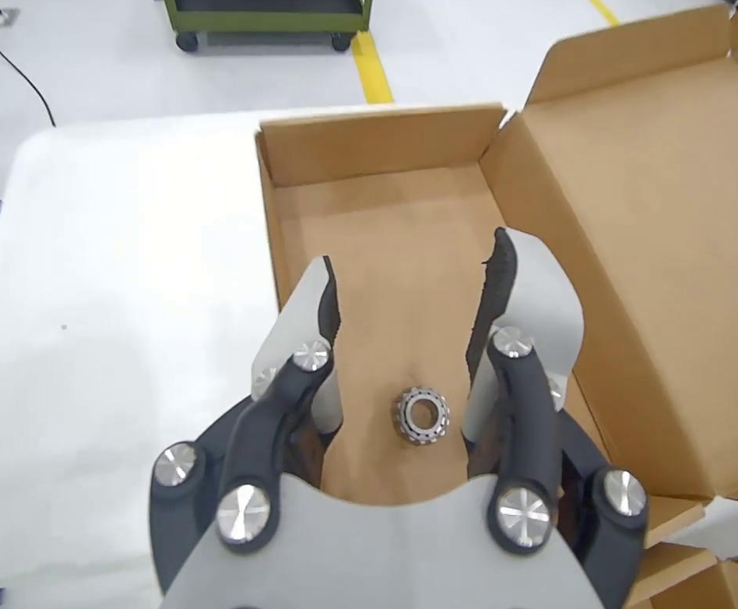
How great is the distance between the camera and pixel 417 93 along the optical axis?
1.206 meters

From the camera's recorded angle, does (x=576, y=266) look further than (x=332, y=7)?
No

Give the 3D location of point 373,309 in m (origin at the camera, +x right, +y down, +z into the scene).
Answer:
(0.001, 0.004, 0.287)

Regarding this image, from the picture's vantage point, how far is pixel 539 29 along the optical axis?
142.3cm

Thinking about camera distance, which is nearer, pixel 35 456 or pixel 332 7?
pixel 35 456

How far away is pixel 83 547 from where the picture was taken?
0.231 metres

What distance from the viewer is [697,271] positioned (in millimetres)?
226

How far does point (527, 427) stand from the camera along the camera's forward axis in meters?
0.069

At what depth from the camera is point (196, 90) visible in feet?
3.770

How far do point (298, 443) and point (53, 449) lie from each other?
0.256 meters

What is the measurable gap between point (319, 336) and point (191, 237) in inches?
9.96

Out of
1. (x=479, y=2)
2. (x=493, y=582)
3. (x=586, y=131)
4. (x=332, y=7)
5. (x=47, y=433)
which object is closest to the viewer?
(x=493, y=582)

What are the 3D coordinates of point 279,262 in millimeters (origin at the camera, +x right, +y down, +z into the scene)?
(-62, -28, 257)

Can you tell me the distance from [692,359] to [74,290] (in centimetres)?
42.7

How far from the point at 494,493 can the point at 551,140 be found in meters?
0.296

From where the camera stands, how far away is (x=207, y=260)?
298 millimetres

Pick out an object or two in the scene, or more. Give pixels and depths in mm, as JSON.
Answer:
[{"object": "bearing", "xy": [423, 417], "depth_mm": 260}]

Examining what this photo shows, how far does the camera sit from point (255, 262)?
11.80 inches
